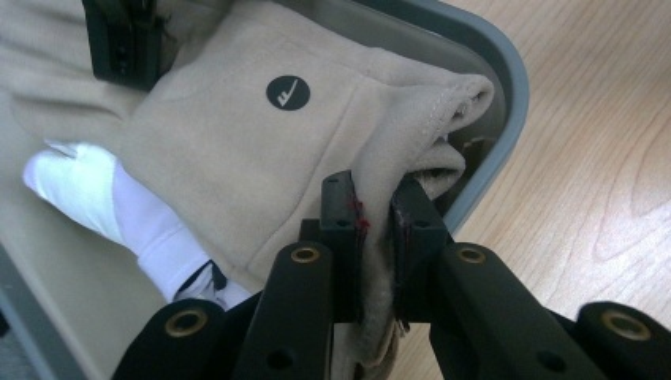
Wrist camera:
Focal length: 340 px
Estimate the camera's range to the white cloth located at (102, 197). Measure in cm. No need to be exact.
16
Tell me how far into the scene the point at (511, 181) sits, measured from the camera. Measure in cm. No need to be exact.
18
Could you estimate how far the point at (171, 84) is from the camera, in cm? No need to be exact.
15
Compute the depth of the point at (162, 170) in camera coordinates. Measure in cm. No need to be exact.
14
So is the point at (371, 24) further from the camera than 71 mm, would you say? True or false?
True.
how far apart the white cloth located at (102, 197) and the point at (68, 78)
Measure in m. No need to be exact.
0.06
